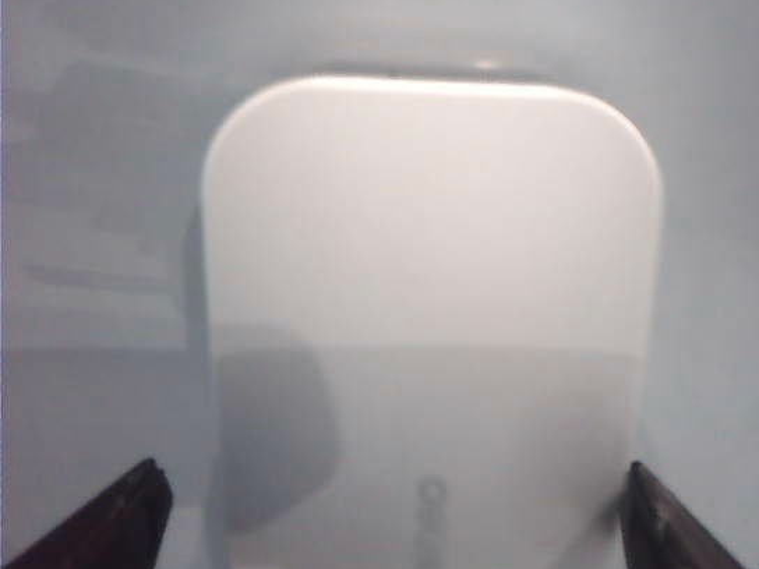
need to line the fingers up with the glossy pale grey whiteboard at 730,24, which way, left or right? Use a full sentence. To bring the tool in line with the glossy pale grey whiteboard at 730,24, nudge it right.
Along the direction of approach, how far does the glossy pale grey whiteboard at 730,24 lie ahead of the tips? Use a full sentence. Only counting the approach direction, the glossy pale grey whiteboard at 730,24 is forward of the fingertip plane by 4.9 cm.
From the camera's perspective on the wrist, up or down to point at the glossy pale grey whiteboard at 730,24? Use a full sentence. To point right at the glossy pale grey whiteboard at 730,24, the image-frame shift for the gripper is up.
